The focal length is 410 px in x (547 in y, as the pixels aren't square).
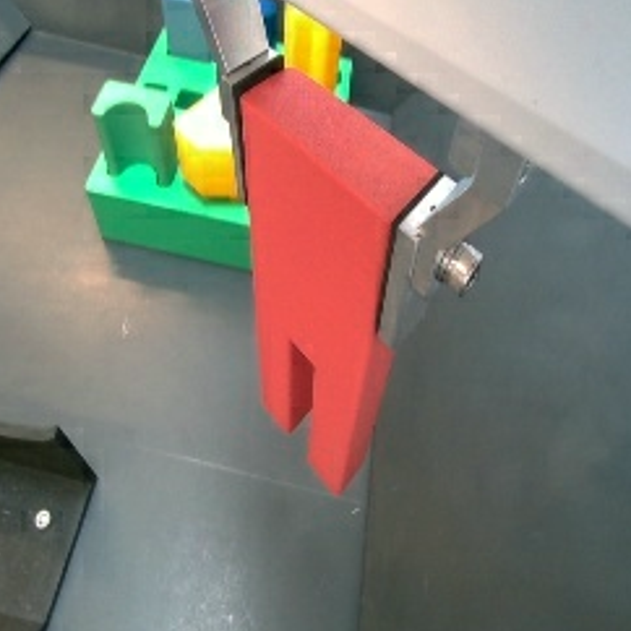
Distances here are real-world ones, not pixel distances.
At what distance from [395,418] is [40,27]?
594mm

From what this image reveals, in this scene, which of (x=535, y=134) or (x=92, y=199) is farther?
(x=92, y=199)

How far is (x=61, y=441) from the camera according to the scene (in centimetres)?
24.9

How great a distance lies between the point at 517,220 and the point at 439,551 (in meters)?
0.197

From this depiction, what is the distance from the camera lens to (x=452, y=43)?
68mm

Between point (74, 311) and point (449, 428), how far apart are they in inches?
12.94

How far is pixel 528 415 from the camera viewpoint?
0.256 metres

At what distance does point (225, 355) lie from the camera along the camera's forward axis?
360mm

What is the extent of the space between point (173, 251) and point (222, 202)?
0.071 meters

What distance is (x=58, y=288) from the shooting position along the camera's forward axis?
1.215 ft

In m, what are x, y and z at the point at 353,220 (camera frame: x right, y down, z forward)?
(0.011, -0.022, 0.124)

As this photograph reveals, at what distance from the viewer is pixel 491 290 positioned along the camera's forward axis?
1.027 ft

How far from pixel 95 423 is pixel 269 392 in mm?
174

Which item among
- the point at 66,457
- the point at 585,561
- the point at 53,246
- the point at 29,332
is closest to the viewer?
the point at 585,561

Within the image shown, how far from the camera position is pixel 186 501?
30.4cm

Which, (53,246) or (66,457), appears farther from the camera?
(53,246)

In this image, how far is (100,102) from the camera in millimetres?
337

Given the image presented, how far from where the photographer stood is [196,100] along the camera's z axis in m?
0.441

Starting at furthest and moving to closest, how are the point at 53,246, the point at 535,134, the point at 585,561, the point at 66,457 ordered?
the point at 53,246
the point at 66,457
the point at 585,561
the point at 535,134

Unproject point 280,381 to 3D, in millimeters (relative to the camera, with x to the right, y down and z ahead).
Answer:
(-19, 27, 222)

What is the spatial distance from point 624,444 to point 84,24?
2.142 ft

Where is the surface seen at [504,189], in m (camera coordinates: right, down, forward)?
(0.044, -0.022, 0.096)

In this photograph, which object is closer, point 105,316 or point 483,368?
point 483,368
